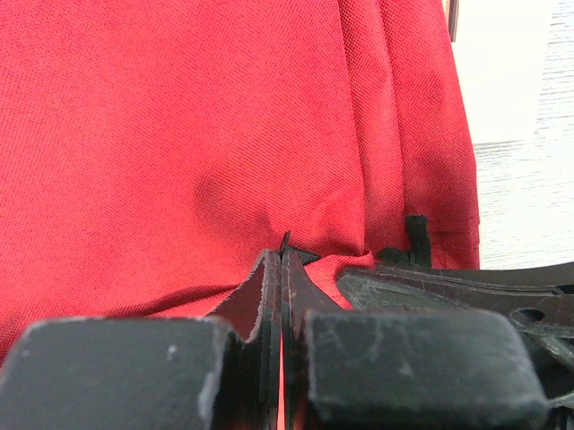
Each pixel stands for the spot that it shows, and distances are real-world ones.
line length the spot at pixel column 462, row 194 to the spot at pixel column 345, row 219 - 0.07 m.
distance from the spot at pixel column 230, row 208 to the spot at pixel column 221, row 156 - 0.02 m.
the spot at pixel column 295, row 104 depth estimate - 0.15 m.
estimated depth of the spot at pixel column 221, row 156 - 0.15 m.
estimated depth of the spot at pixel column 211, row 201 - 0.15 m.
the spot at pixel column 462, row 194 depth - 0.18 m.
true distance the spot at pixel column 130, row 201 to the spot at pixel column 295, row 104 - 0.08 m.
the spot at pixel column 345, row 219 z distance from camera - 0.17 m.
